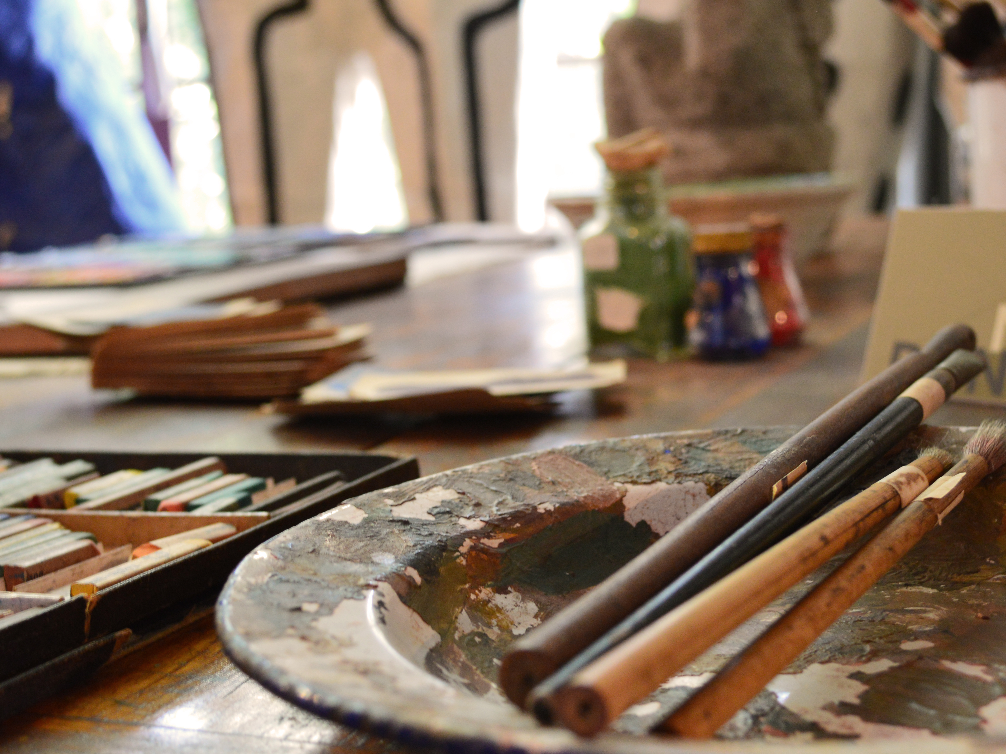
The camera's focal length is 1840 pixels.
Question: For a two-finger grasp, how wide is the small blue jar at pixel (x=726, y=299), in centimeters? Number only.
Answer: 3.4

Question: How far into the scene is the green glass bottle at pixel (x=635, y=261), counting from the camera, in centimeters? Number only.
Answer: 89.8

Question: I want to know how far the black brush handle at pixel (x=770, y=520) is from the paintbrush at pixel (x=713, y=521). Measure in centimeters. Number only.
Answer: 2.0

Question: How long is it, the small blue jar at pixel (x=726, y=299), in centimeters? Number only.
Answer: 6.3

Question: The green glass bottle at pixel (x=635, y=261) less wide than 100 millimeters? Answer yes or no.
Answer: yes

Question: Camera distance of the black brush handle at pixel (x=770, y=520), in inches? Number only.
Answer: 18.2

